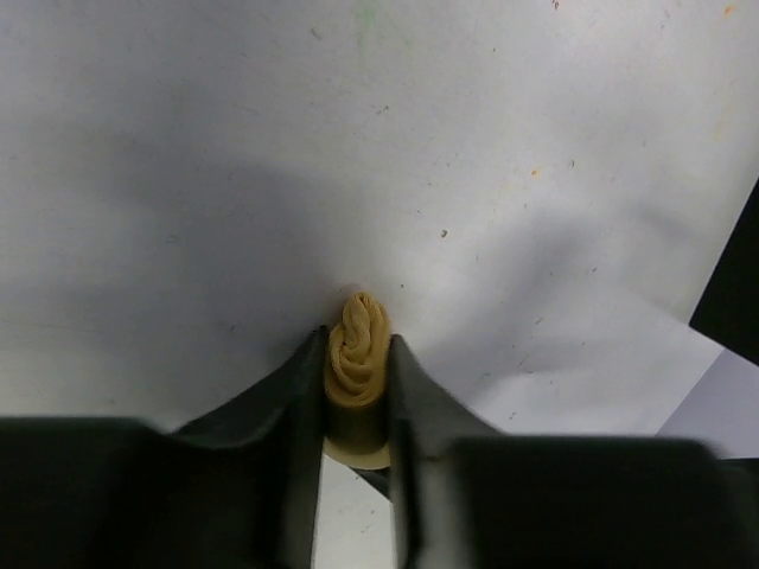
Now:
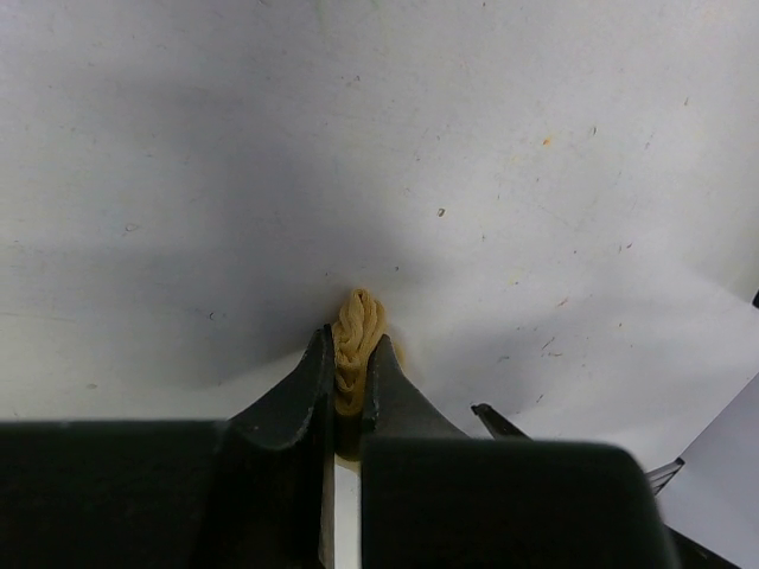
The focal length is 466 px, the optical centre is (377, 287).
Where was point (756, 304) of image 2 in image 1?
[691, 325]
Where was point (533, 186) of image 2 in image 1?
[521, 212]
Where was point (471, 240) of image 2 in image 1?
[467, 260]
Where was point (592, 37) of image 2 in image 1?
[576, 83]
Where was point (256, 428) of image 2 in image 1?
on the gripper
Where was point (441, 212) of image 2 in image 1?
[444, 234]
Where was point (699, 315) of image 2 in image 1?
[647, 336]
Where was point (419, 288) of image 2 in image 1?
[419, 306]
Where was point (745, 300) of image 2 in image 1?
[683, 321]
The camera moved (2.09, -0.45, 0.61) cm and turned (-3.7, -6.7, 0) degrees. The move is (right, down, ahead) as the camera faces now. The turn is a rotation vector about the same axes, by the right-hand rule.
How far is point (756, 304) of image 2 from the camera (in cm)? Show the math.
Same point in image 1: (691, 325)
Lens distortion: small
With the camera's turn undone = (691, 325) rotated by (3.7, 6.7, 0) degrees = (776, 297)
Parallax in x = 776 - 756 = 20 px
Pixels from centre = 776 - 377 = 399 px
Depth = (focal length * move right - pixels from centre * move ahead) / parallax = (466 * 2.09 - 399 * 0.61) / 20 = (973.94 - 243.39) / 20 = 730.55 / 20 = 36.5 cm
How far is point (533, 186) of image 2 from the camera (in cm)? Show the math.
Same point in image 1: (521, 212)
Lens distortion: small
With the camera's turn undone = (521, 212) rotated by (3.7, 6.7, 0) degrees = (586, 177)
Parallax in x = 586 - 533 = 53 px
Pixels from centre = 586 - 377 = 209 px
Depth = (focal length * move right - pixels from centre * move ahead) / parallax = (466 * 2.09 - 209 * 0.61) / 53 = (973.94 - 127.49) / 53 = 846.45 / 53 = 16.0 cm
